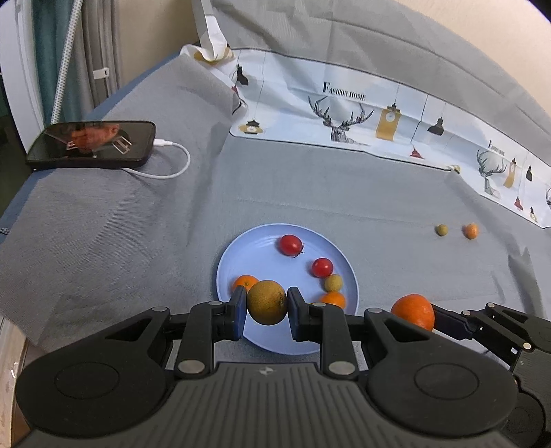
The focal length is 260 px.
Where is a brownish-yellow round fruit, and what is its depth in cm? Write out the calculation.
Pixel: (267, 299)
Edges: (266, 280), (266, 325)
Size in the image = 325 - 280 = 45 px
Physical size ≈ 2.4 cm
Depth = focal length · physical size / size in the image = 260 · 2.4 / 45 = 13.9 cm
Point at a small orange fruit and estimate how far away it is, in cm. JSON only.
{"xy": [471, 231], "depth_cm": 49.7}
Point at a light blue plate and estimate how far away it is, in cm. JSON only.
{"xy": [253, 254], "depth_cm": 37.6}
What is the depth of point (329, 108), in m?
0.636
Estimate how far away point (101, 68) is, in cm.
51.4
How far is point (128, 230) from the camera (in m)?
0.229
